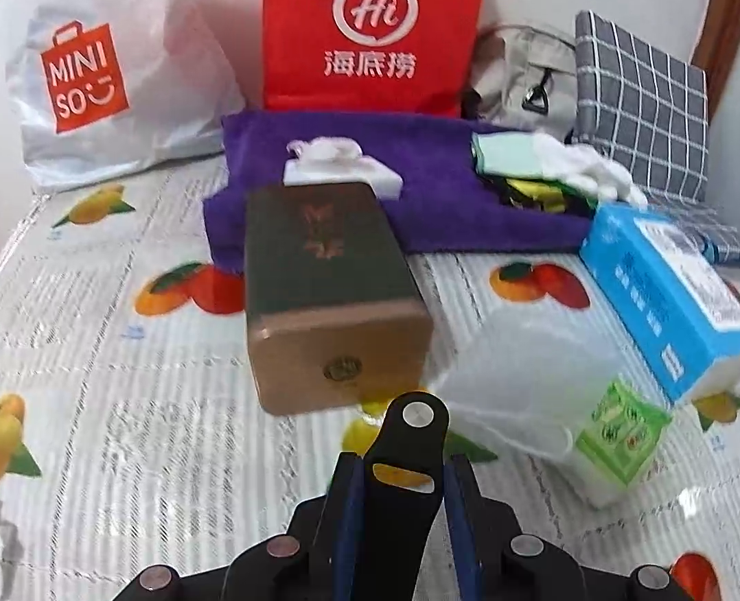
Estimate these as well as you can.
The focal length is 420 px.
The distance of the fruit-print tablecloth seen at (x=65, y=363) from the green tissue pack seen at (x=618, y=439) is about 31.9 cm.
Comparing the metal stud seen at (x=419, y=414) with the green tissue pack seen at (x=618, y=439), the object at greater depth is the green tissue pack.
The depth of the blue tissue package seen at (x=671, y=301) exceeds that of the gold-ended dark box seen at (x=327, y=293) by 4.6 cm.
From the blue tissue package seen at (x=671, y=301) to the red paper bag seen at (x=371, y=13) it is 38.0 cm.
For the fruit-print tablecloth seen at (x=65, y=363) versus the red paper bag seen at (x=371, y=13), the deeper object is the red paper bag.
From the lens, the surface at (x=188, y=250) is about 29.2 cm away.
